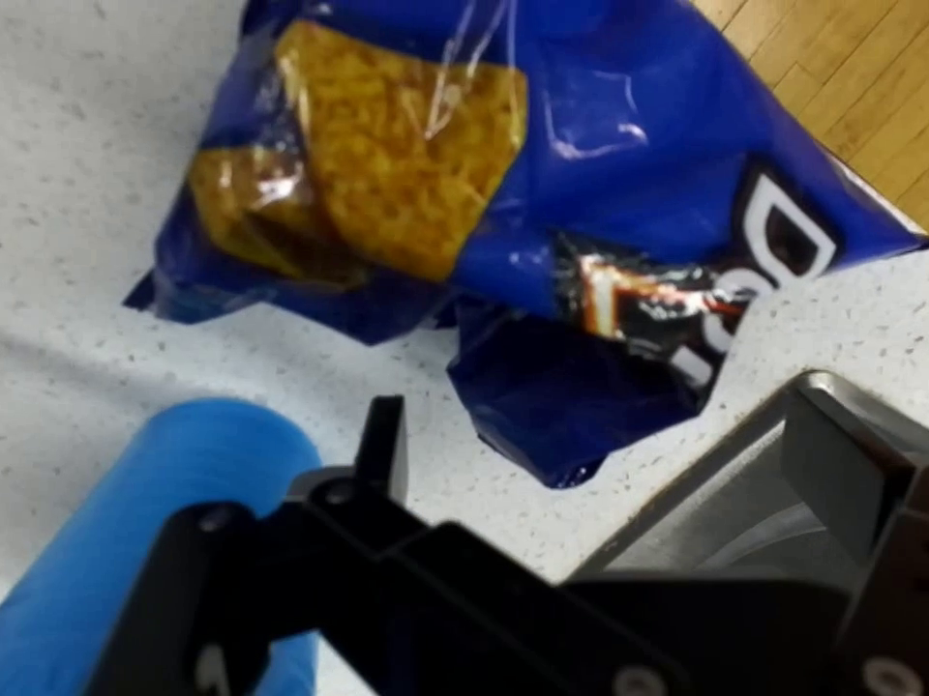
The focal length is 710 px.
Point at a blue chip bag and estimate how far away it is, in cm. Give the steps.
Position in the image: (515, 170)
Edges: (226, 74), (752, 302)
Size in pixels = sqrt((752 - 226)**2 + (302 - 74)**2) = 573 px
True size ~ 8.9 cm
Depth = focal length * true size / size in pixels = 710 * 8.9 / 573 = 11.0 cm
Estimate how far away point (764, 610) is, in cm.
8.9
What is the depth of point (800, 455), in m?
0.15
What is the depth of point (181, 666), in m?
0.08
